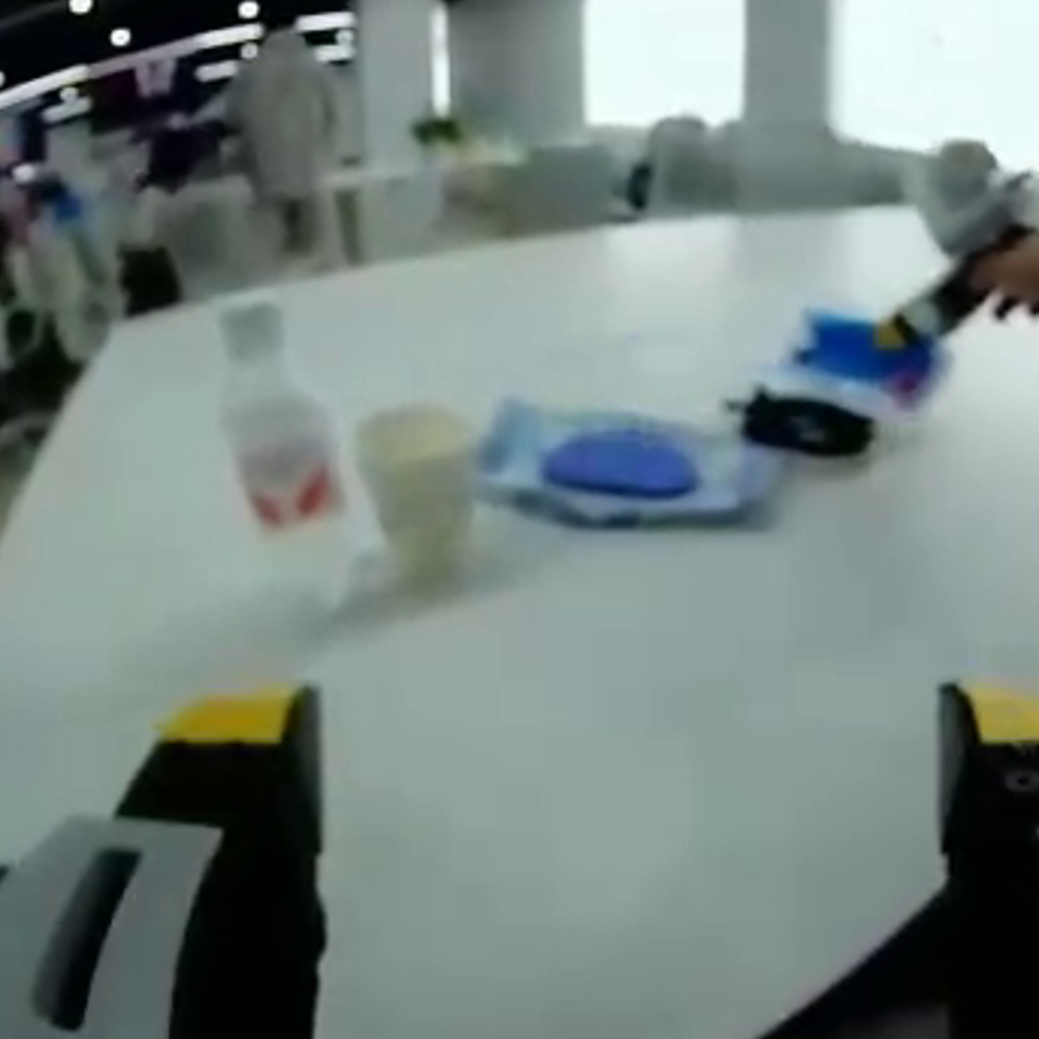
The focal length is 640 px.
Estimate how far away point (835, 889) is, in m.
0.19
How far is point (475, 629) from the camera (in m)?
0.32
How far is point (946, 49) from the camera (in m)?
2.14
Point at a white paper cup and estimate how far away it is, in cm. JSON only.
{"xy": [409, 448], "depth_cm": 32.8}
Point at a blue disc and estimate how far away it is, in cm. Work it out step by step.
Position in the image: (617, 463)
Opposite edges: (545, 463), (693, 463)
Size in the image = 693 - 545 = 148 px
True size ~ 10.3 cm
Distance = focal length * true size / size in the image = 640 * 10.3 / 148 = 44.5 cm
